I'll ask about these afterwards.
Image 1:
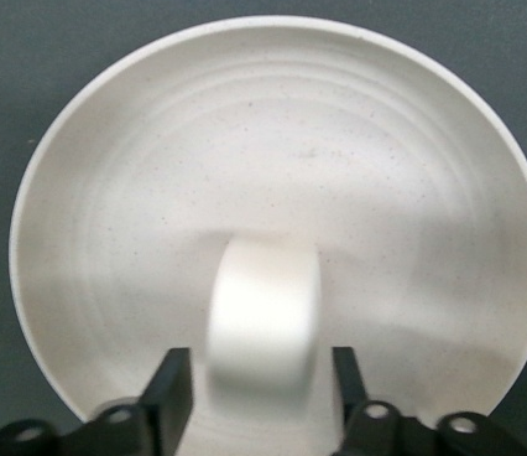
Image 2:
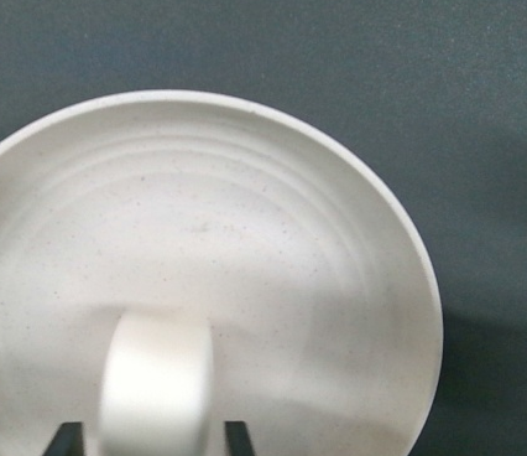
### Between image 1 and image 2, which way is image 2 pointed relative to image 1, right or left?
Right.

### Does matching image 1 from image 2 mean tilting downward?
Yes.

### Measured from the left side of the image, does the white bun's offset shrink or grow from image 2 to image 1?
Grow.

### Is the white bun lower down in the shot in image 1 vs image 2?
No.

